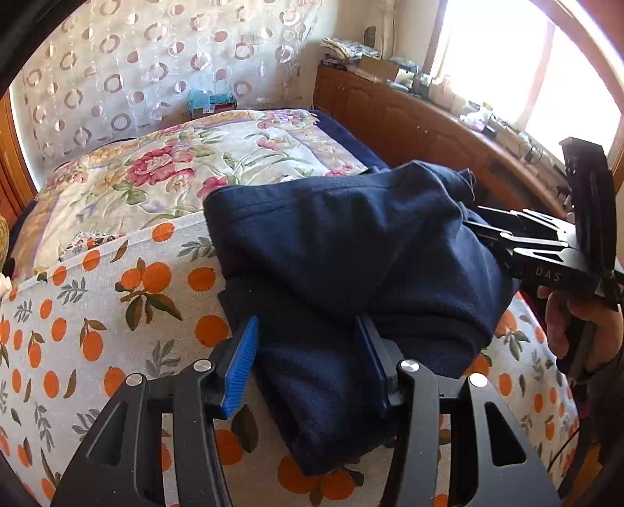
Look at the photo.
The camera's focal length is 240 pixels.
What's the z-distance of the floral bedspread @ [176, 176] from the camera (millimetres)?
about 626 mm

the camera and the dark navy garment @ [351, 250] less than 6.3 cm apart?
no

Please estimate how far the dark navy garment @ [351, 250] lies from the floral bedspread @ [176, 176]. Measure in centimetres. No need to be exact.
about 70 cm

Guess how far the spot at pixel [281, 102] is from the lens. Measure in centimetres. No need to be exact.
about 157 cm

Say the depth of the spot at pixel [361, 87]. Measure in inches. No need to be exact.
about 50 in

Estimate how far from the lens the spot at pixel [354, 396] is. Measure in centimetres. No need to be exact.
about 9 cm

